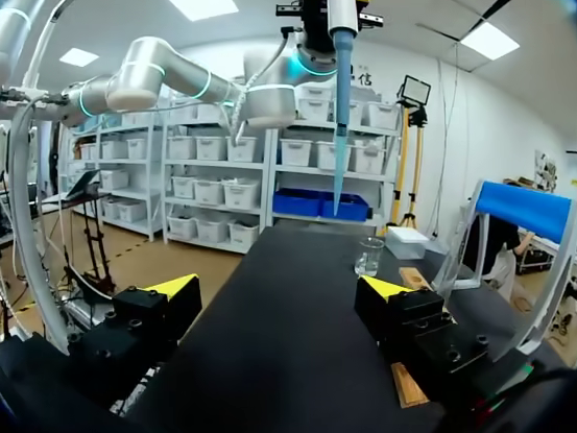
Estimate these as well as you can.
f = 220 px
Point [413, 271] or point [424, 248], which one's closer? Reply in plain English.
Of point [424, 248] and point [413, 271], the shallower in depth is point [413, 271].
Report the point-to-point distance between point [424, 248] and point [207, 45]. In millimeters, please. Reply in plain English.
Point [424, 248] and point [207, 45] sit about 3232 mm from each other.
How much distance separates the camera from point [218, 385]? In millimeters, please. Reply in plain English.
Looking through the camera, point [218, 385] is about 198 mm away.
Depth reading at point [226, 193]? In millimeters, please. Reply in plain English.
The range from the camera to point [226, 193] is 1939 mm.
